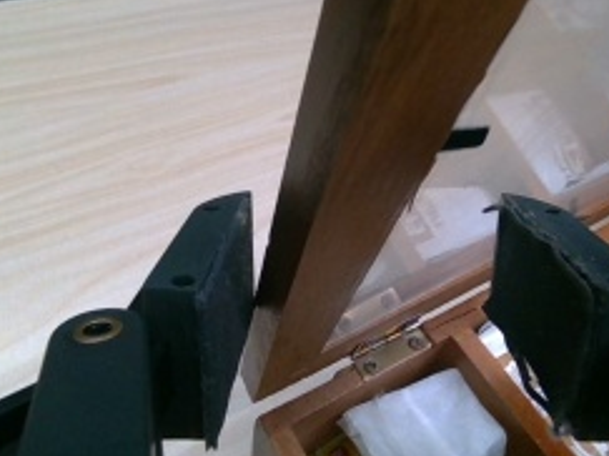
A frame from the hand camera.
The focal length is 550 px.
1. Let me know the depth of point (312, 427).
Approximately 15.0 centimeters
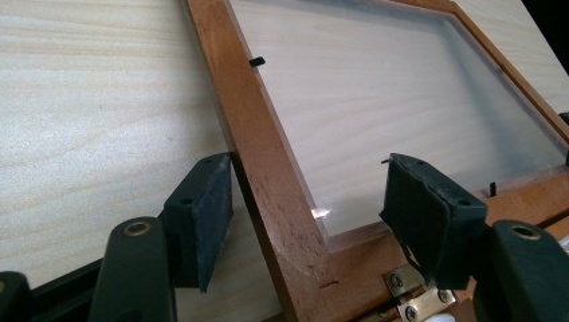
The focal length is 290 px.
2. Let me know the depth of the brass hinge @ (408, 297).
Approximately 7.7 centimeters
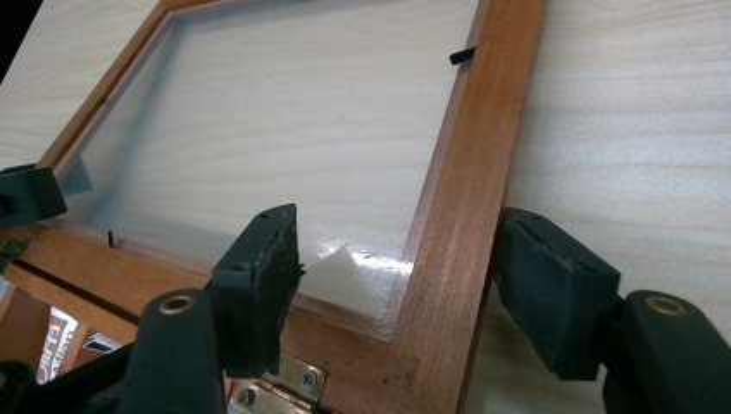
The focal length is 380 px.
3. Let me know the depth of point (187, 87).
Approximately 24.2 centimeters
